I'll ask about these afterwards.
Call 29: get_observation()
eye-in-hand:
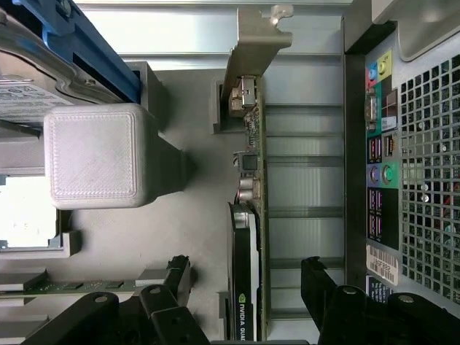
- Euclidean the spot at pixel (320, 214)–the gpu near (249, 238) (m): 0.10
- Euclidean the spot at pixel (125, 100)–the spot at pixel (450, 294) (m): 0.19
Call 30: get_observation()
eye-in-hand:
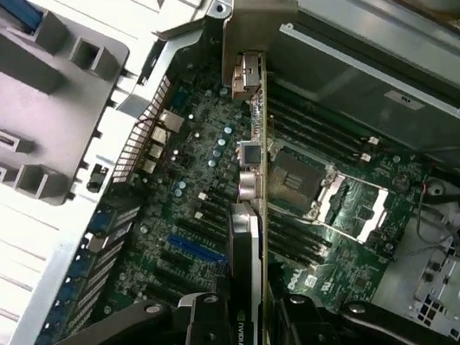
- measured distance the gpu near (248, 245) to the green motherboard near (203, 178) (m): 0.26
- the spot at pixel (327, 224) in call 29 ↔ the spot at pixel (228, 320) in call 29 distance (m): 0.10
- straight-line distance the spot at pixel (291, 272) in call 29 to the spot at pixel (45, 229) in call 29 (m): 0.18
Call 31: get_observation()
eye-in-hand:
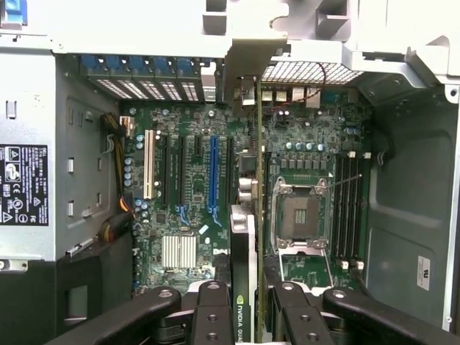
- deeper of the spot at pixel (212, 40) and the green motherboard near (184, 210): green motherboard near (184, 210)
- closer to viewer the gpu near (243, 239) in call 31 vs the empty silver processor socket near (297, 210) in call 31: gpu
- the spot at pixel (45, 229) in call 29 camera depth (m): 0.20
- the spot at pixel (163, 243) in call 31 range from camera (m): 0.37
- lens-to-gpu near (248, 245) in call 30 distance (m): 0.13
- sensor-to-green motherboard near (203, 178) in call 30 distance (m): 0.39
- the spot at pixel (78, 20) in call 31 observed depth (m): 0.38
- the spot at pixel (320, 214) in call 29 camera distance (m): 0.22
